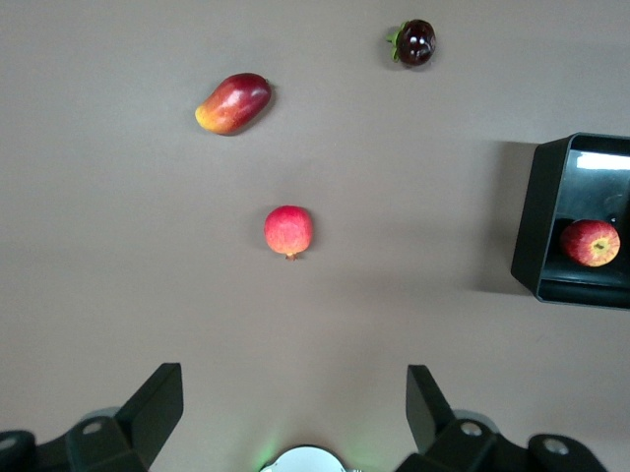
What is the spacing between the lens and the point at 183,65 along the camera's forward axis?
1.969ft

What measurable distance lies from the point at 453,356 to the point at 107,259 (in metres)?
0.64

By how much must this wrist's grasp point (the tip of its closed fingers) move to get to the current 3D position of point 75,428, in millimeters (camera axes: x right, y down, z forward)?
(-57, -10, -59)

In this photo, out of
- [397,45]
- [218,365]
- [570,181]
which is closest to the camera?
[397,45]

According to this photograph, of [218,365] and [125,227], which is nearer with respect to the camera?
[125,227]

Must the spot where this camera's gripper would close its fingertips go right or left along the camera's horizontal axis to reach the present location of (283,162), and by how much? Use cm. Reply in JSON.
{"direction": "left", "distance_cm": 4.6}

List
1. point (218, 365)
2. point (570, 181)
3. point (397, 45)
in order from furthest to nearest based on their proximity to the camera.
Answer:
point (218, 365) > point (570, 181) > point (397, 45)

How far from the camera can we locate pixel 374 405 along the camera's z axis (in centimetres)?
70.8

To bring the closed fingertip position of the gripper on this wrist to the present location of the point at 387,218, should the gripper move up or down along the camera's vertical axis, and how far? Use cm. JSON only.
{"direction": "up", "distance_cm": 9.8}

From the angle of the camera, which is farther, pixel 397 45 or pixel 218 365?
pixel 218 365

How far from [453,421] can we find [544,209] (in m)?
0.54

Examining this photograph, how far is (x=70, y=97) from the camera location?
2.020ft

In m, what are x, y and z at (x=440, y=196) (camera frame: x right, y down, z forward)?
(0.201, -0.073, 0.628)

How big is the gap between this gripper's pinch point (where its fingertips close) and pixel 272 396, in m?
0.60

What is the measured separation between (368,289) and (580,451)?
57.1 cm

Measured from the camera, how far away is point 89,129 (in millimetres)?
625

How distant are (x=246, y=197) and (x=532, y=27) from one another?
514mm

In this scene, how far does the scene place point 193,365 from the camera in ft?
2.31

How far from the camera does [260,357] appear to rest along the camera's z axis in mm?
696

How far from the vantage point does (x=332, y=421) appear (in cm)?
71.8

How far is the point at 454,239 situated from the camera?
64.1 cm

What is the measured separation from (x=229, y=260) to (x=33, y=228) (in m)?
0.35

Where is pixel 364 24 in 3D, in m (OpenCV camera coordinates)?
(0.071, -0.331, 0.579)

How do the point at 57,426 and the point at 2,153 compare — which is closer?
the point at 2,153

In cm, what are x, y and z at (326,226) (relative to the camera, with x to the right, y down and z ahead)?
(1.4, -2.3, 64.4)

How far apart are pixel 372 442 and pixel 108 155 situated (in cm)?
70.1

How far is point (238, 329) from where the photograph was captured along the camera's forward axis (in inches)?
27.06
